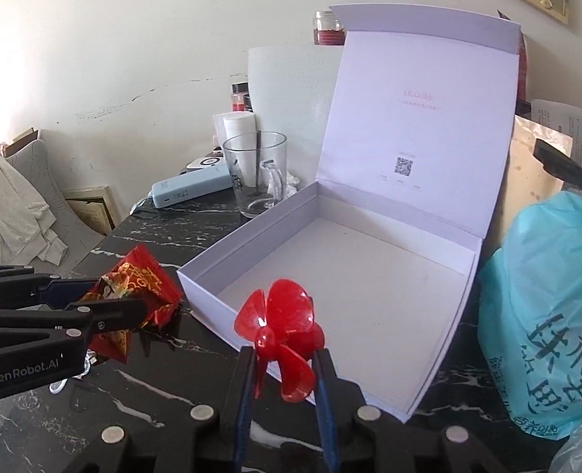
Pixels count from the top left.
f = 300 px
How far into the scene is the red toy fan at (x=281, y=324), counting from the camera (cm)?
~11.6 centimetres
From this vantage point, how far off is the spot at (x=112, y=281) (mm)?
~167 millimetres
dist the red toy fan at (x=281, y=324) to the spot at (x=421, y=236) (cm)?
~26.5 centimetres
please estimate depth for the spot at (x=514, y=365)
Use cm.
~15.6 centimetres
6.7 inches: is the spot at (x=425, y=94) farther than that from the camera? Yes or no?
yes
